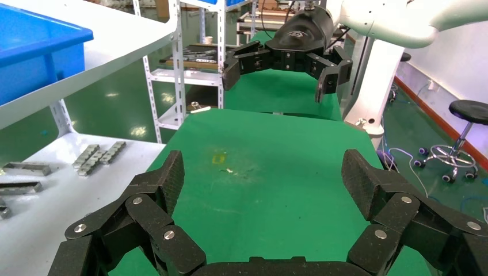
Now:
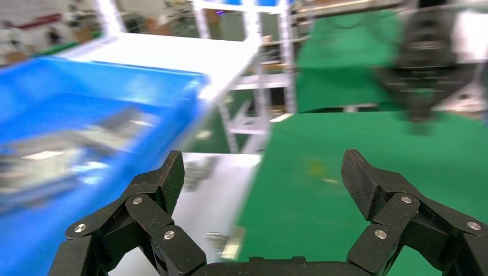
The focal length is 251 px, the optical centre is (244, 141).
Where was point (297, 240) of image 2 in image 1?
hidden
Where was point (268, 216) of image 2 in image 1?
hidden
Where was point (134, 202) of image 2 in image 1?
on the gripper
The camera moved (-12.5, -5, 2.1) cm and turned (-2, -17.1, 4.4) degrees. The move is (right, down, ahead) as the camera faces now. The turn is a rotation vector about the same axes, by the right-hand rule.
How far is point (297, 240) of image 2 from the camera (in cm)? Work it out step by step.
Same point in image 1: hidden, so can't triangulate
Depth by eye ≈ 48.2 cm
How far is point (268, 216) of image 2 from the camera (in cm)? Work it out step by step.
Same point in image 1: hidden, so can't triangulate
Depth by eye ≈ 53.9 cm
